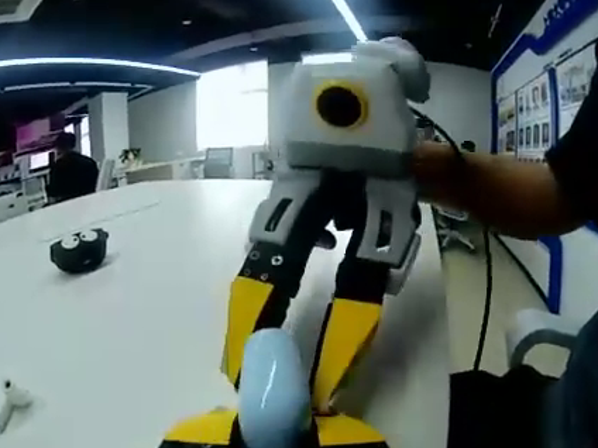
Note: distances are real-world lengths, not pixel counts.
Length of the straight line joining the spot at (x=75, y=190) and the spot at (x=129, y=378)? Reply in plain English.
roughly 2360 millimeters
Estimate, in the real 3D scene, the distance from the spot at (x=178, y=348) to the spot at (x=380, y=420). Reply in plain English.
About 121 millimeters apart.
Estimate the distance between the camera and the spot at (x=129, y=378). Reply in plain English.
Looks like 125 millimeters.
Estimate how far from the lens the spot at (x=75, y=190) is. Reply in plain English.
The depth is 1811 millimeters.
